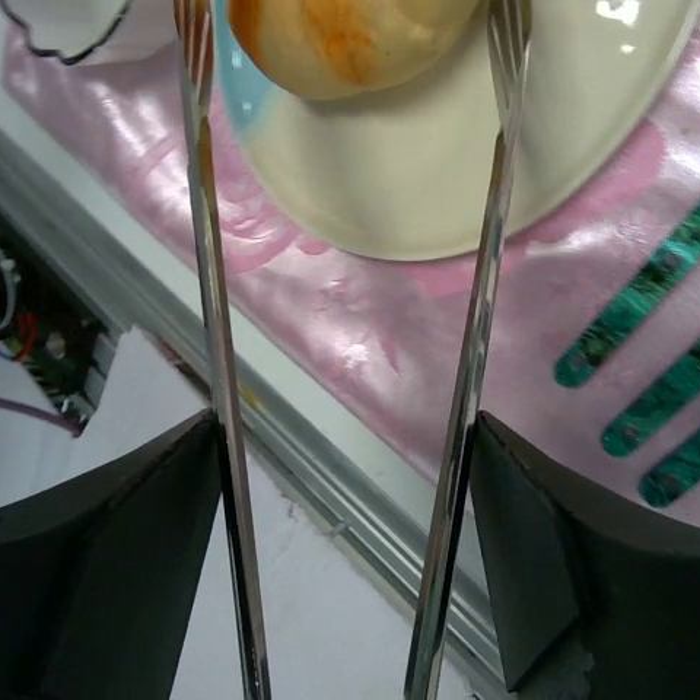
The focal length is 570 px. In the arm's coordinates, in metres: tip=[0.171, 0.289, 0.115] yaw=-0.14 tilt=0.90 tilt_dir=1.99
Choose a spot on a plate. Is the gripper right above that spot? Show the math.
Plate: at (381, 174)
Going straight down, the gripper lands at: (493, 366)
Offset right in the picture ≈ -0.049 m
Offset up in the picture ≈ 0.078 m
Picture right, in the arm's axes = (cos(yaw), sin(yaw)) = (cos(-0.14), sin(-0.14)) = (0.990, -0.140)
Picture up, in the arm's axes = (-sin(yaw), cos(yaw)) = (0.140, 0.990)
Move = offset right · picture right + offset up · picture up = -0.049 · (0.990, -0.140) + 0.078 · (0.140, 0.990) = (-0.038, 0.084) m
Target = tip + move = (0.171, 0.289) + (-0.038, 0.084) = (0.133, 0.373) m
Length of the move = √((-0.038)² + 0.084²) = 0.092 m
Lined up (within 0.02 m)? 0.092 ≥ 0.02, so no
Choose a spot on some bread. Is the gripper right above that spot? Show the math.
Bread: at (323, 50)
Going straight down, the gripper lands at: (493, 366)
Offset right in the picture ≈ -0.045 m
Offset up in the picture ≈ 0.113 m
Picture right, in the arm's axes = (cos(yaw), sin(yaw)) = (cos(-0.14), sin(-0.14)) = (0.990, -0.140)
Picture up, in the arm's axes = (-sin(yaw), cos(yaw)) = (0.140, 0.990)
Move = offset right · picture right + offset up · picture up = -0.045 · (0.990, -0.140) + 0.113 · (0.140, 0.990) = (-0.029, 0.118) m
Target = tip + move = (0.171, 0.289) + (-0.029, 0.118) = (0.142, 0.407) m
Length of the move = √((-0.029)² + 0.118²) = 0.122 m
Lined up (within 0.02 m)? 0.122 ≥ 0.02, so no
